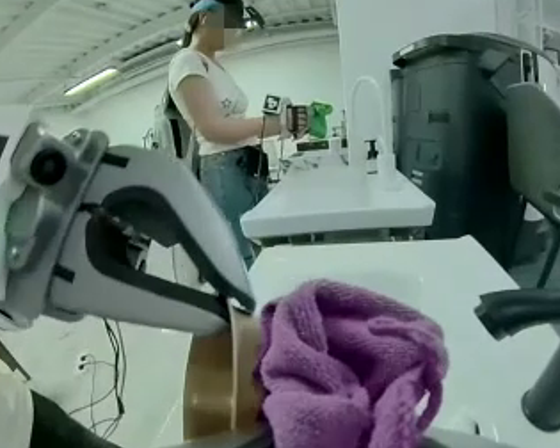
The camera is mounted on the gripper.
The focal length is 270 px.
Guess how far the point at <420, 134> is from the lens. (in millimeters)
I'd say 1042 mm.
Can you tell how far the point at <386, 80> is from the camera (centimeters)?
Around 126.7 cm.
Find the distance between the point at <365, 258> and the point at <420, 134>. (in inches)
Somewhere around 34.7 in.
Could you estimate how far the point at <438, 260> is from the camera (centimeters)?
Depth: 37.2 cm.
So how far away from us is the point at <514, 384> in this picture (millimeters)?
Close to 149 mm.
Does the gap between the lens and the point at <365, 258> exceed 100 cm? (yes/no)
No
